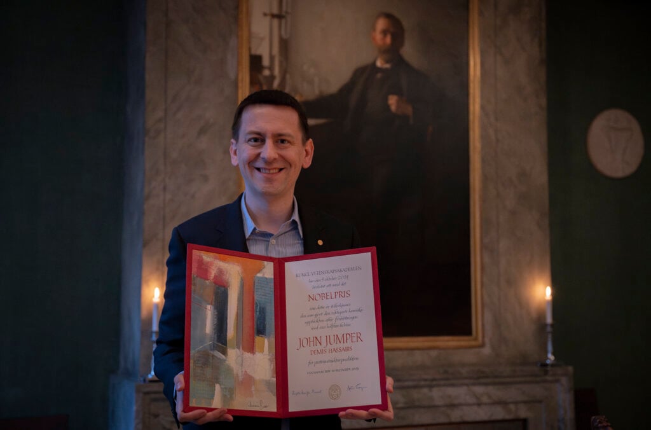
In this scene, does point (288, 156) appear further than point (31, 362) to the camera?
No

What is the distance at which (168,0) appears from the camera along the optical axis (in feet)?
15.5

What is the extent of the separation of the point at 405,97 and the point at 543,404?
2620mm

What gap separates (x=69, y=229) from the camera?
4980 mm

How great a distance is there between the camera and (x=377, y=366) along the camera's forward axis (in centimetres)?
217

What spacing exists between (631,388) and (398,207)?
9.88 ft

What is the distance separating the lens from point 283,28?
5.01 metres

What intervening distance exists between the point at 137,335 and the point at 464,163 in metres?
2.81

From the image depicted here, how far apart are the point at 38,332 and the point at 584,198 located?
4.83 m

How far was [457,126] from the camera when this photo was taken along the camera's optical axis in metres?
5.40

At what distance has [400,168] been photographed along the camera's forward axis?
17.2ft

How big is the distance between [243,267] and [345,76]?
3.27m

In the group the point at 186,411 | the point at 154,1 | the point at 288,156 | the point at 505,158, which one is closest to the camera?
the point at 186,411

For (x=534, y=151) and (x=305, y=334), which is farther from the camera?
(x=534, y=151)

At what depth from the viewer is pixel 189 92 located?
4.76 meters

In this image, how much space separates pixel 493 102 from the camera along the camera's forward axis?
5523 millimetres

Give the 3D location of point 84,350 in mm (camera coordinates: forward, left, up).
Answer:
(4941, 1769, -995)

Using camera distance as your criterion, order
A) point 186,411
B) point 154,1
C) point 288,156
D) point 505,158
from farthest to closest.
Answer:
point 505,158
point 154,1
point 288,156
point 186,411

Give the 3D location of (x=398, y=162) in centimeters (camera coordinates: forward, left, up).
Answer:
(524, -57, 41)

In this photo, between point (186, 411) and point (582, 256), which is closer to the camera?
point (186, 411)

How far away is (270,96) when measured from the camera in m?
2.41

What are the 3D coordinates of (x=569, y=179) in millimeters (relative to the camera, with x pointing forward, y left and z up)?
(6289, -2282, 329)

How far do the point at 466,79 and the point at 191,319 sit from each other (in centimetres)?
399
